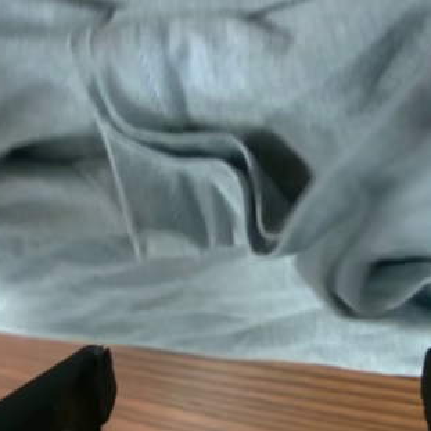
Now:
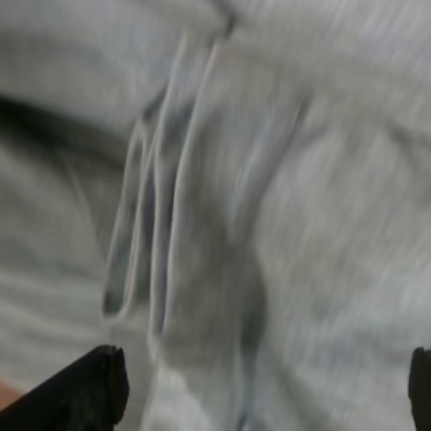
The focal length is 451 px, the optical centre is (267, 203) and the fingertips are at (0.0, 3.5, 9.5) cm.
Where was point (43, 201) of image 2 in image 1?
[78, 202]
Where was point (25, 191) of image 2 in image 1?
[66, 202]
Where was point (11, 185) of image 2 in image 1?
[58, 201]
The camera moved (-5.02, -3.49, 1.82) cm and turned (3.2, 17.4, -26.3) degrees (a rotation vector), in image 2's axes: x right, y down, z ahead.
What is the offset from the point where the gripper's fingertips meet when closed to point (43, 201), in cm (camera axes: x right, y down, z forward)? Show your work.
Match in image 1: (78, 202)
Lens distortion: small
Corrected for the turn = (78, 202) rotated by (-3.2, -17.4, 26.3) degrees = (-87, 94)
Shift in x = -87 − 43 = -130 px
Pixels from centre = -87 − 267 = -354 px
Depth = (focal length × move right − pixels from centre × move ahead) ÷ shift = (451 × (-5.02) − (-354) × 1.82) ÷ (-130) = (-2264.02 − (-644.28)) ÷ (-130) = -1619.74 ÷ (-130) = 12.5 cm
Right of the camera = (x − centre x) × depth ÷ focal length = (43 − 267) × 12.5 ÷ 451 = -6.2 cm
Down from the camera = (y − centre y) × depth ÷ focal length = (201 − 203) × 12.5 ÷ 451 = -0.1 cm
Offset = (right, down, depth) − fingertips = (-6.2, -0.1, 12.5) − (0.0, 3.5, 9.5) = (-6.2, -3.6, 3.0) cm
Between the fingers? no
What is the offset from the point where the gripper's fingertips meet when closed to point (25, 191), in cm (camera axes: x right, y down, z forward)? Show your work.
Match in image 1: (66, 202)
Lens distortion: small
Corrected for the turn = (66, 202) rotated by (-3.2, -17.4, 26.3) degrees = (-102, 86)
Shift in x = -102 − 25 = -127 px
Pixels from centre = -102 − 267 = -369 px
Depth = (focal length × move right − pixels from centre × move ahead) ÷ shift = (451 × (-5.02) − (-369) × 1.82) ÷ (-127) = (-2264.02 − (-671.58)) ÷ (-127) = -1592.44 ÷ (-127) = 12.5 cm
Right of the camera = (x − centre x) × depth ÷ focal length = (25 − 267) × 12.5 ÷ 451 = -6.7 cm
Down from the camera = (y − centre y) × depth ÷ focal length = (191 − 203) × 12.5 ÷ 451 = -0.3 cm
Offset = (right, down, depth) − fingertips = (-6.7, -0.3, 12.5) − (0.0, 3.5, 9.5) = (-6.7, -3.8, 3.0) cm
Between the fingers? no
